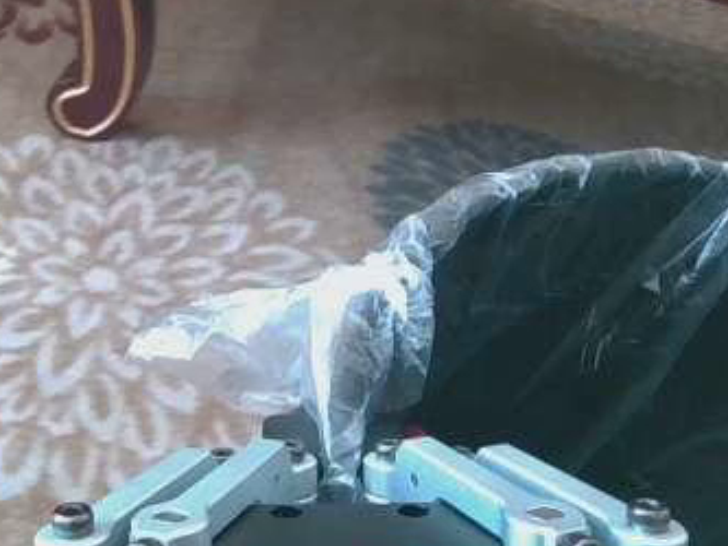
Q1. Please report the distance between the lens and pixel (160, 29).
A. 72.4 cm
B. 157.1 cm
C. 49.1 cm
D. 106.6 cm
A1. D. 106.6 cm

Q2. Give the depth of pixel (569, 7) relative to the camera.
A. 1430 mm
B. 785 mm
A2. A. 1430 mm

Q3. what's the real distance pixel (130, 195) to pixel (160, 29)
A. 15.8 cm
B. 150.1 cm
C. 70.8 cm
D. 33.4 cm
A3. D. 33.4 cm

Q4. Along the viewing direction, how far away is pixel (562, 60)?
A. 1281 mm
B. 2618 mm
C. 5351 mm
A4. A. 1281 mm

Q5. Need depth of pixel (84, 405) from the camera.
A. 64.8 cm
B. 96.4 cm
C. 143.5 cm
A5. A. 64.8 cm

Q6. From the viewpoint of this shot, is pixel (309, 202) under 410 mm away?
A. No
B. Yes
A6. A. No

